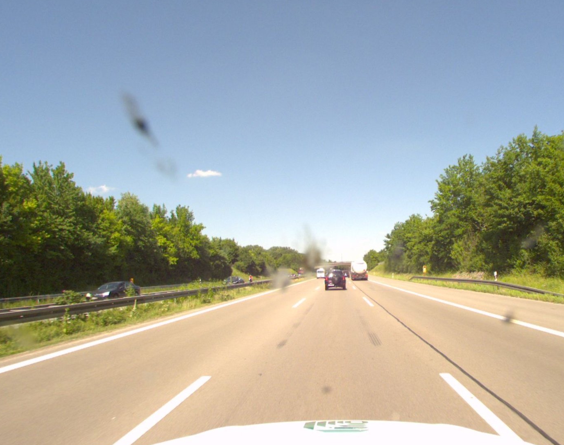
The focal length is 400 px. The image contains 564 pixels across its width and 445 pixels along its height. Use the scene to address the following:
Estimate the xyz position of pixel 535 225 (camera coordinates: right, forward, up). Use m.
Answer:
(19.43, 28.40, -0.14)

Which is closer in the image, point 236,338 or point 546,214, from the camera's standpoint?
point 236,338

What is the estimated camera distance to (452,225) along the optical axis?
48.2 meters

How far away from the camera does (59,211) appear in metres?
46.0

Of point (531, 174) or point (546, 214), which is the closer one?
point (546, 214)

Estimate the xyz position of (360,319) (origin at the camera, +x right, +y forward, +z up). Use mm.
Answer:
(2517, 12091, -3043)

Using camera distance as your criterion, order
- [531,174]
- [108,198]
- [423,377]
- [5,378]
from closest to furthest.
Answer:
[423,377]
[5,378]
[531,174]
[108,198]

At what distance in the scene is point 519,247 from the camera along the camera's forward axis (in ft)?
94.1

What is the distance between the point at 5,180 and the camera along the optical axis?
4099cm

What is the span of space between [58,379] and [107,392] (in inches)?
54.0

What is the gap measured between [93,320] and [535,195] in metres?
28.2

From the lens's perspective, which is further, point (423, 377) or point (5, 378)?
point (5, 378)

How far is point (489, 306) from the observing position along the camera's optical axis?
14.6 metres

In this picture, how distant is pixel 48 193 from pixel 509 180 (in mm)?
46234

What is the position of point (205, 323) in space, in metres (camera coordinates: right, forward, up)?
(-2.36, 12.72, -3.20)

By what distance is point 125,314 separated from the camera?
14702mm

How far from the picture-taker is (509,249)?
31.3 m

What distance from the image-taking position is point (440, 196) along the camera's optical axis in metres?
49.3

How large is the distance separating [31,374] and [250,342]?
3.88 m

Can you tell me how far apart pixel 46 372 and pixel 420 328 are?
811 centimetres

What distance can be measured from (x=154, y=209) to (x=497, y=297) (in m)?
66.0

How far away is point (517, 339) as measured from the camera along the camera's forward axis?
7728 mm

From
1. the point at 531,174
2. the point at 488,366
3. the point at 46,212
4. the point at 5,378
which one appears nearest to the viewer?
the point at 488,366
